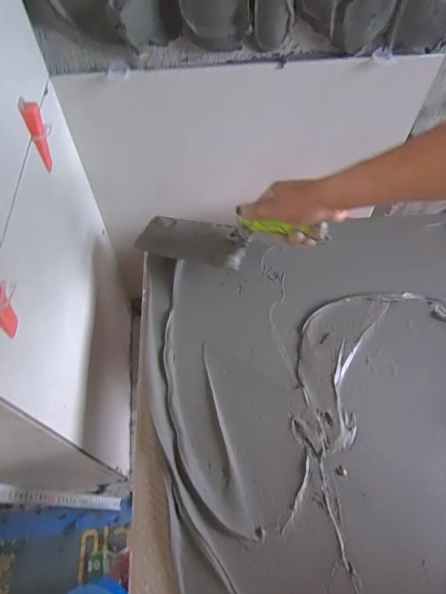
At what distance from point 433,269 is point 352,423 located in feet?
1.063

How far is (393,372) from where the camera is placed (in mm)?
501

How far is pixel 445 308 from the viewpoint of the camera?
1.842 feet

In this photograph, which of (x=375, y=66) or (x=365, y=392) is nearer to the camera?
(x=365, y=392)

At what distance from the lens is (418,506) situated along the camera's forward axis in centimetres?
40.9

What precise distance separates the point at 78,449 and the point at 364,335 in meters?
0.435

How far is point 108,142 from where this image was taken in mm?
636

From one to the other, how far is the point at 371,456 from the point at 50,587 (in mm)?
621

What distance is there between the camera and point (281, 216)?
0.456 metres

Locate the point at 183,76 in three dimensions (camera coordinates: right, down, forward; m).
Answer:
(-0.060, -0.334, 0.544)

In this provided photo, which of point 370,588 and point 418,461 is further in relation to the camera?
point 418,461

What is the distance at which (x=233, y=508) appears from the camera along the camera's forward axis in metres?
0.405

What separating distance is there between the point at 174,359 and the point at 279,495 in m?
0.213

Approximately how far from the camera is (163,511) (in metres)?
0.408

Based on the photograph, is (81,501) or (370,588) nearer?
(370,588)

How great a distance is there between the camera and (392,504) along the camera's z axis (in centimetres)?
41.1

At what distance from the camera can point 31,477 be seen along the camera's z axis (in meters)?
0.624

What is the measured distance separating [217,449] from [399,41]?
2.089 ft

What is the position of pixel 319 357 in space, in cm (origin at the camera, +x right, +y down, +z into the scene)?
(13.5, 8.5, 50.1)

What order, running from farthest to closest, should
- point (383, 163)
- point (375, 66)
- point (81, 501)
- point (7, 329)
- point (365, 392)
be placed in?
point (81, 501) > point (375, 66) > point (365, 392) > point (383, 163) > point (7, 329)

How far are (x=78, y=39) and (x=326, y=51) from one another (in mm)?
360

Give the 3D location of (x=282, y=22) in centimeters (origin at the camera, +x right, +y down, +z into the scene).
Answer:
(8.3, -38.4, 50.2)

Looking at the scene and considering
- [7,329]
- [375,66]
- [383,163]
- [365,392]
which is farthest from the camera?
[375,66]
